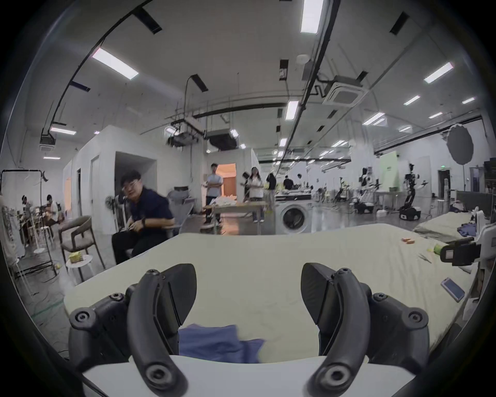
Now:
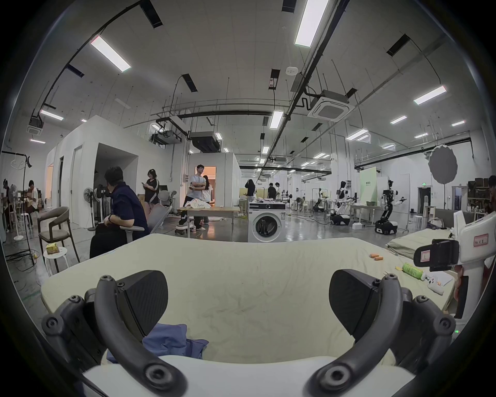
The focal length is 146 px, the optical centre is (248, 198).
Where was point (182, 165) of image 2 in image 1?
[201, 165]
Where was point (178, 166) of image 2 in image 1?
[198, 166]
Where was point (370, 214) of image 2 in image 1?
[393, 200]
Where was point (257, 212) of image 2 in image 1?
[283, 204]
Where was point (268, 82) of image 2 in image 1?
[278, 74]
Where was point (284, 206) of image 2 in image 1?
[310, 197]
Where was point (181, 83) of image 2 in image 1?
[191, 84]
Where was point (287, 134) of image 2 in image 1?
[303, 124]
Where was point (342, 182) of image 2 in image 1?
[364, 169]
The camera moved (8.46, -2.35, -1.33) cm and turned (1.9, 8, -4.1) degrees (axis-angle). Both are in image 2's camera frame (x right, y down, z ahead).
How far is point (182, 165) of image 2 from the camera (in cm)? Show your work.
In image 1: (201, 165)
Lens distortion: too large to triangulate
Depth by eye ≈ 656.1 cm
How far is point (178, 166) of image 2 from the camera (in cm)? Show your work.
In image 1: (198, 166)
Lens distortion: too large to triangulate
Depth by eye ≈ 647.3 cm
